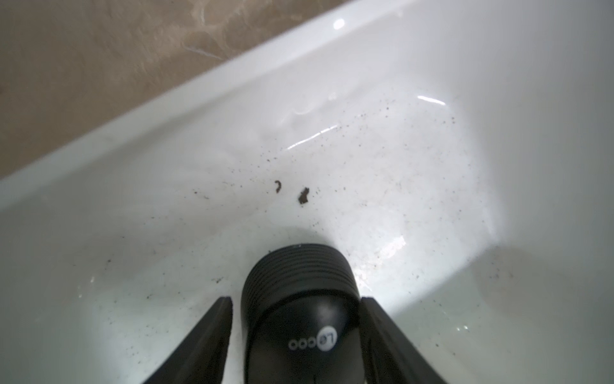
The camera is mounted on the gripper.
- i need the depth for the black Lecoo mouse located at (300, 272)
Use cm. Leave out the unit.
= 8.9
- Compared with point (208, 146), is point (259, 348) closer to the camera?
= Yes.
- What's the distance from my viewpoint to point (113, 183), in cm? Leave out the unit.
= 10.2
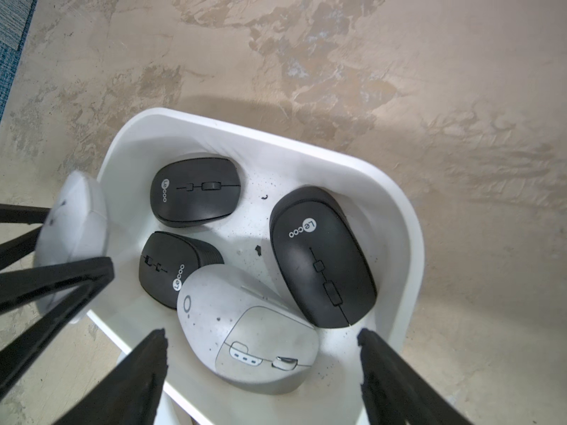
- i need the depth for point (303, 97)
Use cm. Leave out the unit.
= 22.6
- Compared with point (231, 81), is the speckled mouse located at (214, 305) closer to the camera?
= Yes.
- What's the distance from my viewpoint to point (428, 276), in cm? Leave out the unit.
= 17.7
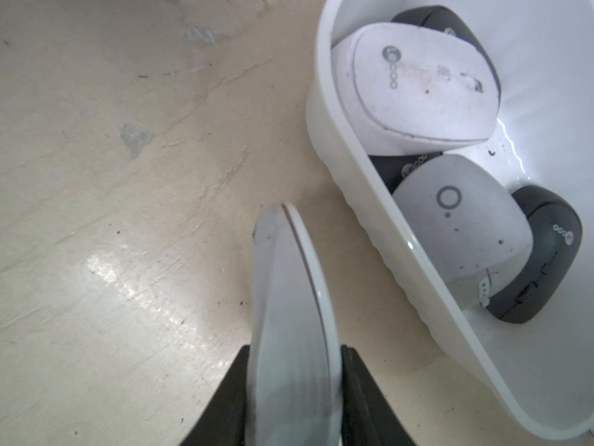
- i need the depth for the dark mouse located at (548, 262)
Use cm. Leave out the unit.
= 17.5
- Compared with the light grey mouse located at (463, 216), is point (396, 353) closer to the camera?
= No.
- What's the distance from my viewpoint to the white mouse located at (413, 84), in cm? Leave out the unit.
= 11.5
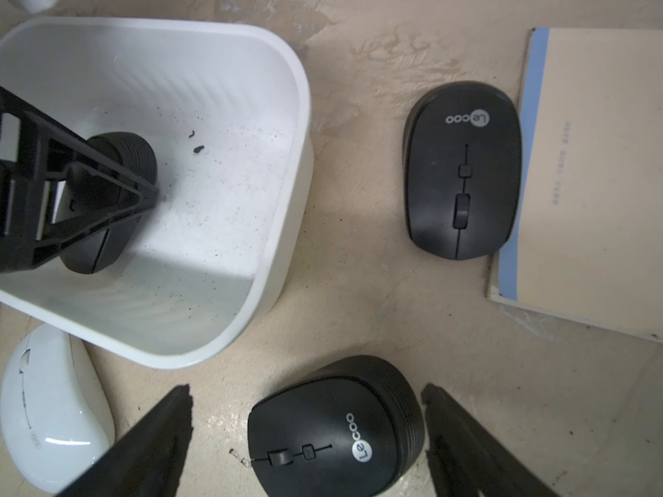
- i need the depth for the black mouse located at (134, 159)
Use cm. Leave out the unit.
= 17.9
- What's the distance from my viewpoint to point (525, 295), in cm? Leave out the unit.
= 15.8
